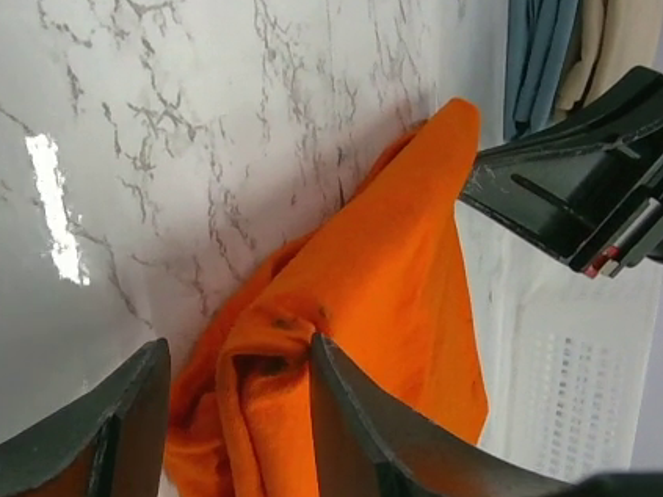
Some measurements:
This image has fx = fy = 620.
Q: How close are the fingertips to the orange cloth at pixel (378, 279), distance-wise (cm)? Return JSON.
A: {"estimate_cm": 5.9}
